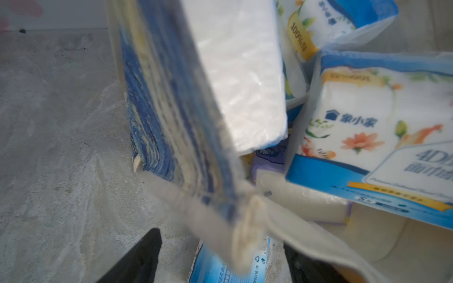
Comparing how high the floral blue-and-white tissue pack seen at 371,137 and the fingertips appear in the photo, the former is higher.
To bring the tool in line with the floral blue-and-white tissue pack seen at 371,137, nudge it right.
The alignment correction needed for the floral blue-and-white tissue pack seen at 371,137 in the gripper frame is 3.2 in to the right and 2.1 in up.
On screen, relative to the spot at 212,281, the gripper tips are higher.
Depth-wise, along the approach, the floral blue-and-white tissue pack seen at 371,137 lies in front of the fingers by 0.7 in.
